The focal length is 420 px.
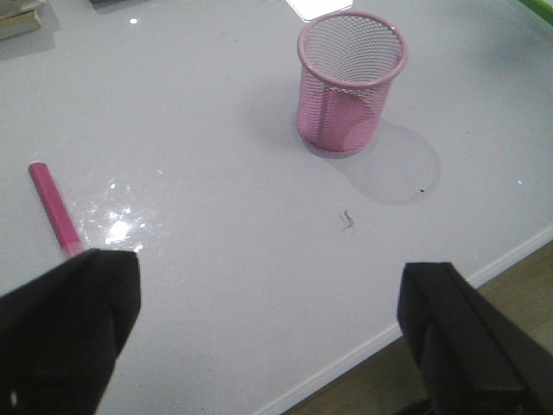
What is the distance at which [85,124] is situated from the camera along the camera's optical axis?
1.403 ft

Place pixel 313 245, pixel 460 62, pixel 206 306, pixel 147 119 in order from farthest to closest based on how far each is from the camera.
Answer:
pixel 460 62 → pixel 147 119 → pixel 313 245 → pixel 206 306

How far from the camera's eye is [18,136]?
1.376 ft

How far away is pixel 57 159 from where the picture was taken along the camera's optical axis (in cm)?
40.6

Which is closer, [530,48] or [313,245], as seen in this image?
[313,245]

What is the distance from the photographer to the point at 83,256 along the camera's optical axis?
0.099m

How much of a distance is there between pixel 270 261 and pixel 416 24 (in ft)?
1.127

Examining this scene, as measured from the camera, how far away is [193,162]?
40.5 centimetres

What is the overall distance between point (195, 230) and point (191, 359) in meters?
0.105

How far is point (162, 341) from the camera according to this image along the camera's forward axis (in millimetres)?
322

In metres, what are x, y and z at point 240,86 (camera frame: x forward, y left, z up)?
(0.455, 0.039, 0.109)

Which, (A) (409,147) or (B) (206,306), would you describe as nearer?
(B) (206,306)

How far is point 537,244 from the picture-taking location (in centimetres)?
36.7

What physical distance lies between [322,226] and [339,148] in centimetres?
7.9

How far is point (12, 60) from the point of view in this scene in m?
0.472

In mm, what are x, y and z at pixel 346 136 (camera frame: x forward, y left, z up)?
(384, -62, 47)

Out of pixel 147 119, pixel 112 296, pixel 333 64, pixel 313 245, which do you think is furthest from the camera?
pixel 147 119

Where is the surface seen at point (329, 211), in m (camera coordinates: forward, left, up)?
(0.380, -0.047, -0.021)

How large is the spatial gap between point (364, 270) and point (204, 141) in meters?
0.195

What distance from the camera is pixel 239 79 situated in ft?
1.509

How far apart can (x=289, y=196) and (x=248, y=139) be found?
0.076 m

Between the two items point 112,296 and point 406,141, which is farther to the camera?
point 406,141

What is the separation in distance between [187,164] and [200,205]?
4.7cm
